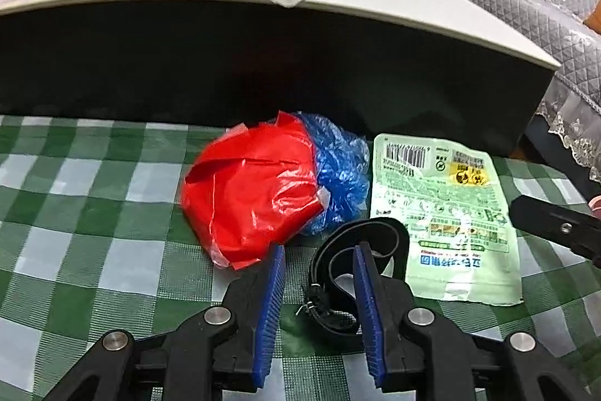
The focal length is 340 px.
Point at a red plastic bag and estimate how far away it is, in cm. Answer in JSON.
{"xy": [251, 186], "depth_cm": 15.0}
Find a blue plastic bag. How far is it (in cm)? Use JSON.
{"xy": [340, 152], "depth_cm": 19.8}
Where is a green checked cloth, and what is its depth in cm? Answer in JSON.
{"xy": [104, 239], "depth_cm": 15.2}
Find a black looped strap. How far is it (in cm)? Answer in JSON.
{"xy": [330, 309], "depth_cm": 12.9}
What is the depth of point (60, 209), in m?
0.156
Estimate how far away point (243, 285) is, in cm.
9.0
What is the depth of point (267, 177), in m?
0.152
